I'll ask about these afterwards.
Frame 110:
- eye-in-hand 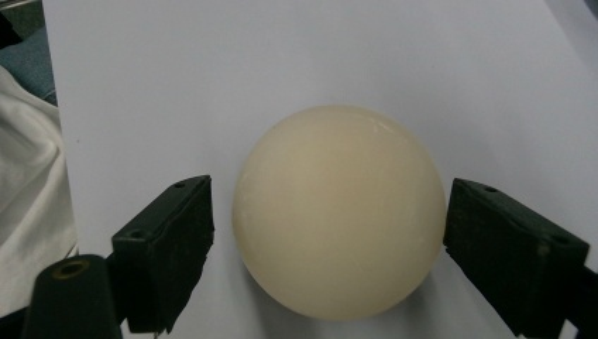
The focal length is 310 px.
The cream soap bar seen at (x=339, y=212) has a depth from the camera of 9 cm.
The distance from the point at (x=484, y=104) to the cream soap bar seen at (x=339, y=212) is 9 cm.
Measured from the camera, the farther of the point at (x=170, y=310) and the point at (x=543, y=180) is the point at (x=543, y=180).
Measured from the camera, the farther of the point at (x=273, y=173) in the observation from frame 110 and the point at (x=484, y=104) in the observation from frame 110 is the point at (x=484, y=104) in the observation from frame 110.
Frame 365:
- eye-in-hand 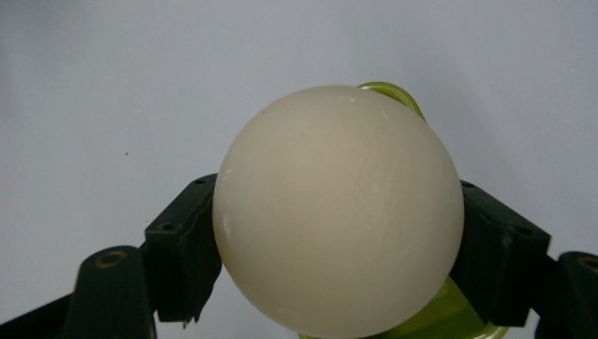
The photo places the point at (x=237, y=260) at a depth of 7 cm.
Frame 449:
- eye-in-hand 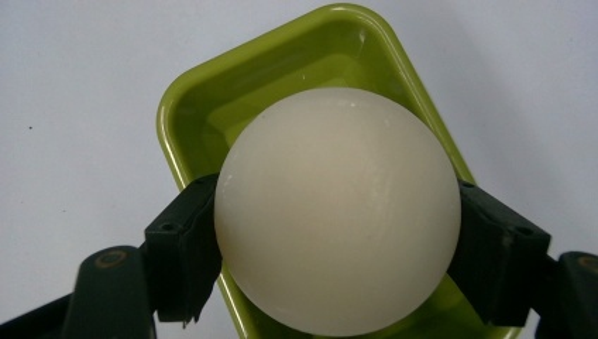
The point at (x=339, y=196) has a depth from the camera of 7 cm.
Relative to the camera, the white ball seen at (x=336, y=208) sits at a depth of 7 cm.
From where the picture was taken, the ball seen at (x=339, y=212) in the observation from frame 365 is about 7 cm away.
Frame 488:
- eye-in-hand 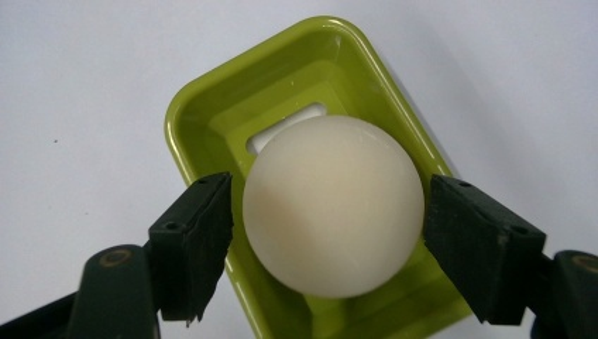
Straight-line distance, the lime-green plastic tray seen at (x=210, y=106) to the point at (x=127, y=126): 6 cm.
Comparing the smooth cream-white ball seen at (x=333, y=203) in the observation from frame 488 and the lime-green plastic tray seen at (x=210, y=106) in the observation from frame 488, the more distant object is the lime-green plastic tray.
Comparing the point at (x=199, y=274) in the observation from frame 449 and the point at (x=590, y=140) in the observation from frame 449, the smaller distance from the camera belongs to the point at (x=199, y=274) in the observation from frame 449.
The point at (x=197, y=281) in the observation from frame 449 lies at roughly 7 cm from the camera.
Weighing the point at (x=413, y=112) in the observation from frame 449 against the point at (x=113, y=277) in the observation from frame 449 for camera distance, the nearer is the point at (x=113, y=277) in the observation from frame 449.
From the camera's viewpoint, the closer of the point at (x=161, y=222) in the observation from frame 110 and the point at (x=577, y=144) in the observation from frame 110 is the point at (x=161, y=222) in the observation from frame 110.
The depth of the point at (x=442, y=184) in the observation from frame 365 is 7 cm.
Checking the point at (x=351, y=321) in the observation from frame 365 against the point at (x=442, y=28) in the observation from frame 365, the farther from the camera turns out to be the point at (x=442, y=28) in the observation from frame 365.
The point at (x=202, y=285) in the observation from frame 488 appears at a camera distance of 7 cm.
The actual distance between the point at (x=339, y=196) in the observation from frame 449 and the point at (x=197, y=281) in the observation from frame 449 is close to 4 cm.
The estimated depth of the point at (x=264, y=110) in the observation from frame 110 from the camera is 14 cm.
